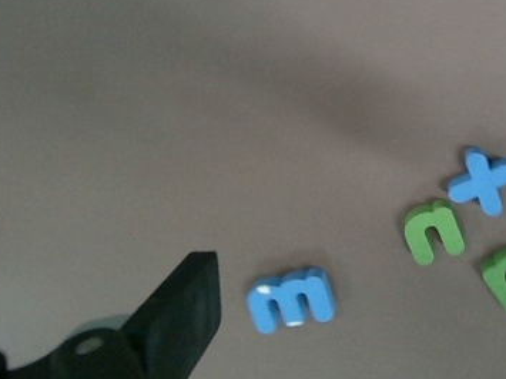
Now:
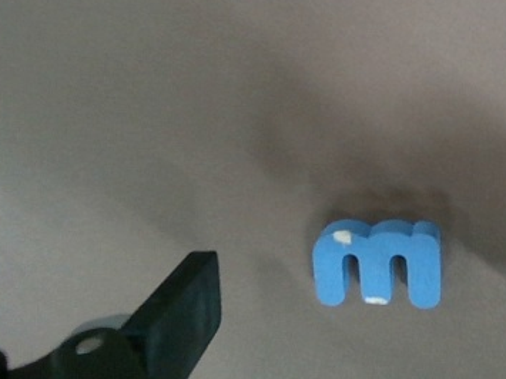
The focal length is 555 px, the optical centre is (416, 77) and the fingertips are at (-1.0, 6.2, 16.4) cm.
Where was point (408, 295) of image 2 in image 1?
[313, 316]
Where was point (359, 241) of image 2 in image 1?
[274, 289]
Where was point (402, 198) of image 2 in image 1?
[297, 257]
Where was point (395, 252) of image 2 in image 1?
[298, 292]
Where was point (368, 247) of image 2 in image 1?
[281, 292]
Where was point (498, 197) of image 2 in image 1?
[353, 244]
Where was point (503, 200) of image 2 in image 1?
[357, 245]
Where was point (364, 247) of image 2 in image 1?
[278, 292]
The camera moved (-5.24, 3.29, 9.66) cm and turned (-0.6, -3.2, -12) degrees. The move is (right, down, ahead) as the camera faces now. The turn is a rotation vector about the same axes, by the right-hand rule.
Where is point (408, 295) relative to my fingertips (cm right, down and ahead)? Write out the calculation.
Same point in image 1: (313, 316)
Lens distortion: small
Corrected for the turn = (313, 316) rotated by (0.6, 3.2, 12) degrees = (299, 284)
Parallax in x = 299 - 408 = -109 px
Pixels from centre = 299 - 416 = -117 px
Depth = (focal length * move right - pixels from centre * move ahead) / parallax = (555 * (-5.24) - (-117) * 9.66) / (-109) = (-2908.2 - (-1130.22)) / (-109) = -1777.98 / (-109) = 16.3 cm
Right of the camera = (x - centre x) * depth / focal length = (408 - 416) * 16.3 / 555 = -0.2 cm
Down from the camera = (y - centre y) * depth / focal length = (295 - 77) * 16.3 / 555 = 6.4 cm
From the fingertips = (right, down, depth) - fingertips = (-0.2, 6.4, 16.3) - (-1.0, 6.2, 16.4) = (0.8, 0.2, -0.1) cm
Between the fingers? yes
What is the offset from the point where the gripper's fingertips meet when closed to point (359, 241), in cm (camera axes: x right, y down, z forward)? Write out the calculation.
Same point in image 1: (274, 289)
Lens distortion: small
Corrected for the turn = (274, 289) rotated by (0.6, 3.2, 12) degrees = (267, 249)
Parallax in x = 267 - 359 = -92 px
Pixels from centre = 267 - 416 = -149 px
Depth = (focal length * move right - pixels from centre * move ahead) / parallax = (555 * (-5.24) - (-149) * 9.66) / (-92) = (-2908.2 - (-1439.34)) / (-92) = -1468.86 / (-92) = 16.0 cm
Right of the camera = (x - centre x) * depth / focal length = (359 - 416) * 16.0 / 555 = -1.6 cm
Down from the camera = (y - centre y) * depth / focal length = (241 - 77) * 16.0 / 555 = 4.7 cm
From the fingertips = (right, down, depth) - fingertips = (-1.6, 4.7, 16.0) - (-1.0, 6.2, 16.4) = (-0.6, -1.5, -0.4) cm
Between the fingers? maybe
